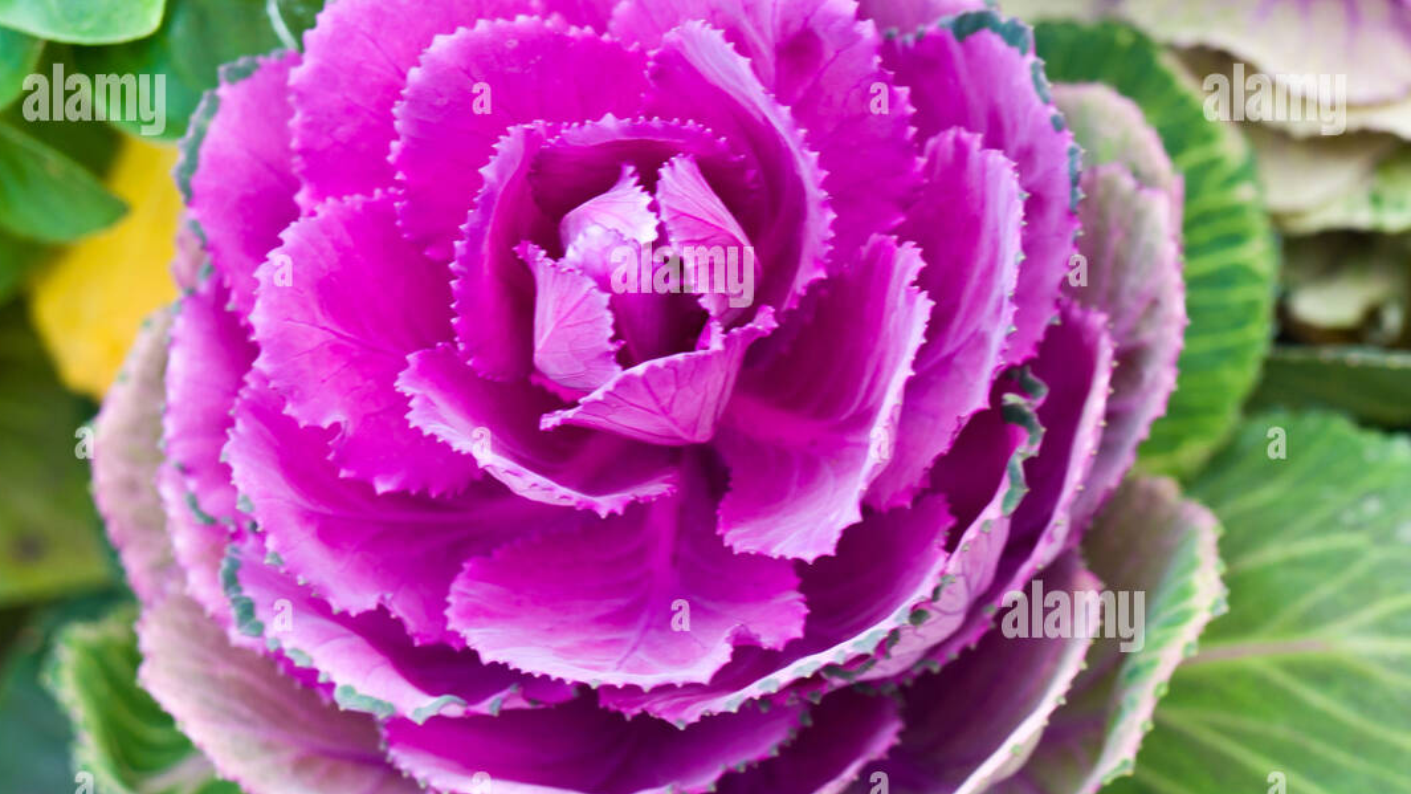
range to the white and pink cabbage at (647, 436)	16 inches.
